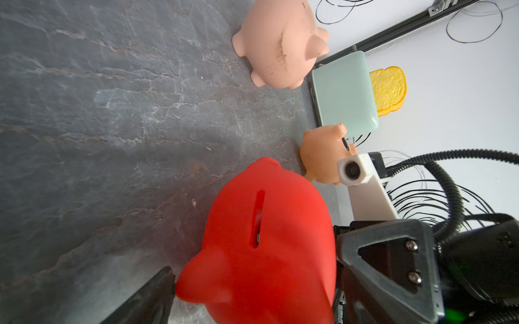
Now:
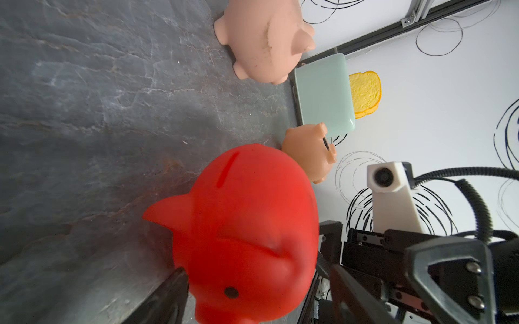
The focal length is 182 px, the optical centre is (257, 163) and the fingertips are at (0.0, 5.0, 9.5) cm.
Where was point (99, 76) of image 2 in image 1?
[140, 96]
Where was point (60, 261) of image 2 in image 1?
[115, 247]
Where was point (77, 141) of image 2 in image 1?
[125, 151]
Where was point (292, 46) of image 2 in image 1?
[306, 52]
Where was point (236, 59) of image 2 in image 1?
[253, 68]
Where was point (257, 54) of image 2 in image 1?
[272, 62]
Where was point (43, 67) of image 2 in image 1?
[101, 94]
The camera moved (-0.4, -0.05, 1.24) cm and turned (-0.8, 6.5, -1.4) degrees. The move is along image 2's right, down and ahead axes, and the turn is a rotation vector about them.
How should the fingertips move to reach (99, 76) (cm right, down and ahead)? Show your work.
Same point in image 1: (140, 96)
Lens distortion: small, but non-square pixels can throw off triangulation
Depth by eye: about 11.1 cm
Right of the camera: about -9.7 cm
Down from the camera: about -5.0 cm
Offset = (right, down, depth) - fingertips = (-9.7, -5.0, 11.1) - (0.0, 5.0, 9.5) = (-9.7, -10.0, 1.6) cm
Between the fingers? no
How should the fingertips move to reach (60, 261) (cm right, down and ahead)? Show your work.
Same point in image 1: (115, 247)
Lens distortion: small
Corrected for the turn = (115, 247) rotated by (0.8, -6.5, 1.4) degrees = (77, 248)
Shift in x = 77 - 60 = 17 px
Pixels from centre = 77 - 257 = -180 px
Depth = (focal length * move right - pixels from centre * move ahead) / shift = (182 * (-0.4) - (-180) * 1.24) / 17 = (-72.8 - (-223.2)) / 17 = 150.4 / 17 = 8.8 cm
Right of the camera: about -9.7 cm
Down from the camera: about 4.5 cm
Offset = (right, down, depth) - fingertips = (-9.7, 4.5, 8.8) - (0.0, 5.0, 9.5) = (-9.7, -0.5, -0.7) cm
Between the fingers? no
